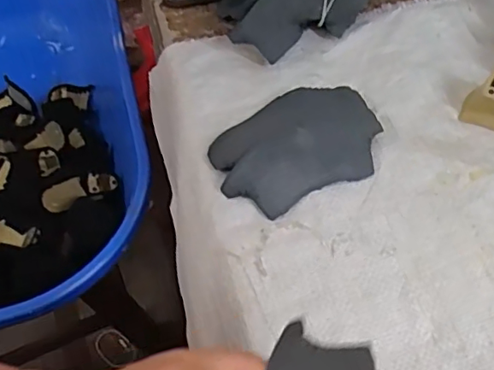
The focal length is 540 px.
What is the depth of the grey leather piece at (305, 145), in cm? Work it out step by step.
Edges: (221, 191), (378, 120)
True span ≈ 12.6 cm
Apparent span = √((378 − 221)² + (191 − 120)²) = 172 px
Depth = focal length × true span / apparent span = 540 × 12.6 / 172 = 39.6 cm
